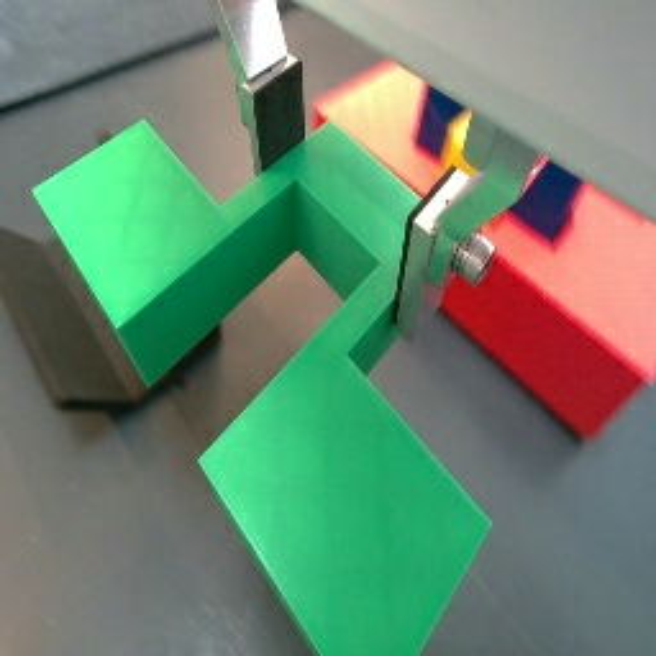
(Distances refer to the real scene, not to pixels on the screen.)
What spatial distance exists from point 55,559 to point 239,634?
88 millimetres

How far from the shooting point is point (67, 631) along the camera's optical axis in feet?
0.545

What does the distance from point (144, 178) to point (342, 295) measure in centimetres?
8.4

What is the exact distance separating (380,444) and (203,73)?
383mm

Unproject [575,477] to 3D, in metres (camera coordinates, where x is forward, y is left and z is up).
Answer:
(0.220, -0.141, -0.063)

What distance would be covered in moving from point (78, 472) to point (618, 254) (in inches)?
12.15

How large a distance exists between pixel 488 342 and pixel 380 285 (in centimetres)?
14.5

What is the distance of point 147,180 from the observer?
150 millimetres

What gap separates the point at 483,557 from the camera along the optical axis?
19.5cm

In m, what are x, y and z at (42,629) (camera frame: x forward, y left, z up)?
(0.166, 0.117, -0.095)

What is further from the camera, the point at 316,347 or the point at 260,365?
the point at 260,365

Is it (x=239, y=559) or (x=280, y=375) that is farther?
(x=239, y=559)

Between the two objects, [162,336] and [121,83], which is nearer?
[162,336]

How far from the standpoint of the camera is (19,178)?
29.9cm

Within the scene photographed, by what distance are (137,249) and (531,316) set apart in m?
0.200

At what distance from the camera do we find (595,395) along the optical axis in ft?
0.692

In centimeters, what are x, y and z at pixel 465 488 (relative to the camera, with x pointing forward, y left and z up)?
(21.1, -7.7, -6.4)

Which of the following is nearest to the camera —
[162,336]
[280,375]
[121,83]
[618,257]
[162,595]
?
[280,375]

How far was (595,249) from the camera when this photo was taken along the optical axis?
231 mm

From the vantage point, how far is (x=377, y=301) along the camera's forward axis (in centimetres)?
13.1

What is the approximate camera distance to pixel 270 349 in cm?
24.4

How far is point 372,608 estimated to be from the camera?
93 mm

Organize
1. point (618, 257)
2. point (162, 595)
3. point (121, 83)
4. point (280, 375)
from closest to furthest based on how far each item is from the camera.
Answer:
point (280, 375), point (162, 595), point (618, 257), point (121, 83)
